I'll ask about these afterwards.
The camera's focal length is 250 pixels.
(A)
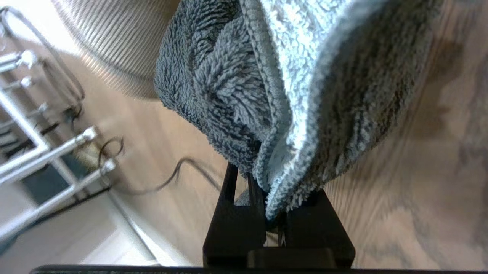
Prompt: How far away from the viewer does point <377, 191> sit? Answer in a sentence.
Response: Along the camera's viewing axis, point <377, 191> is 22.4 cm out.

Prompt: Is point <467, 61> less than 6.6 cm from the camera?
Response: No.

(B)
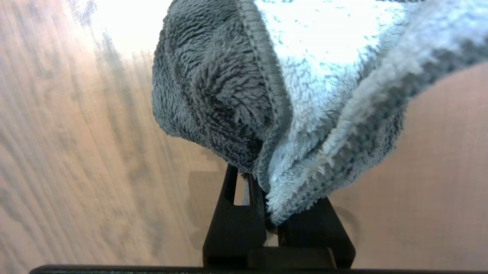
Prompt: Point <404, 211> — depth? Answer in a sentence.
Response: From the viewpoint of this photo, point <404, 211> is 19.7 cm away.

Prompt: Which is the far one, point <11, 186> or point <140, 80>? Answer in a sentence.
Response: In terms of distance to the camera, between point <11, 186> and point <140, 80> the larger belongs to point <11, 186>.

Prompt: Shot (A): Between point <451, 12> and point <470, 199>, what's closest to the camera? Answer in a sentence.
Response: Between point <451, 12> and point <470, 199>, the one that comes first in depth is point <451, 12>.

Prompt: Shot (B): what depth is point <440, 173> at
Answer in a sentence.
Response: Measured from the camera, point <440, 173> is 18.4 cm away.

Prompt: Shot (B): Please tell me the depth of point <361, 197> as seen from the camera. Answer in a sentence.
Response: Looking through the camera, point <361, 197> is about 19.8 cm away.

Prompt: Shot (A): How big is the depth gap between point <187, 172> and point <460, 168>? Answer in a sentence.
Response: Along the optical axis, point <187, 172> is offset behind point <460, 168> by 34.8 cm.

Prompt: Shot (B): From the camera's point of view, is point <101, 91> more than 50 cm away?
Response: No.

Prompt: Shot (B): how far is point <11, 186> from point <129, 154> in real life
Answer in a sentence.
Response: The distance of point <129, 154> from point <11, 186> is about 13.3 cm.

